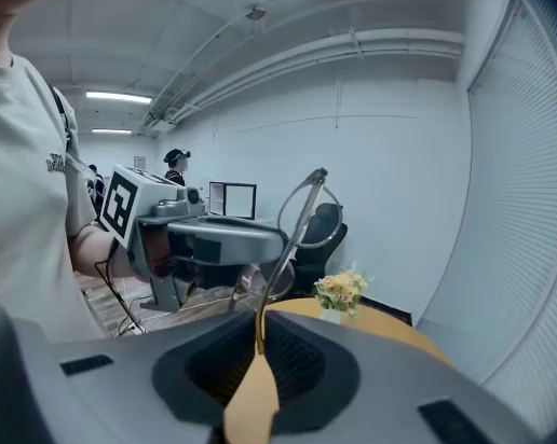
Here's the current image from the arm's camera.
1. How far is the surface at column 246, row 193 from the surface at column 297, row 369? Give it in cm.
My estimate is 202.4 cm.
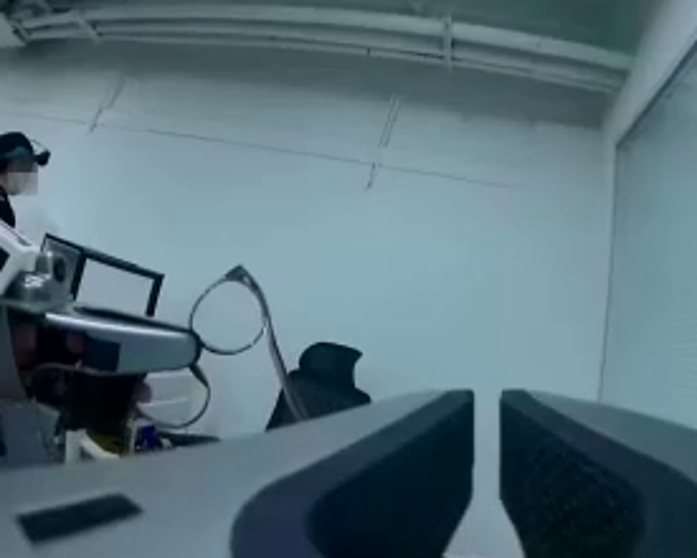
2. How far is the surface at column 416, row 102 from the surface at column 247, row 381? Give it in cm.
My estimate is 195.1 cm.
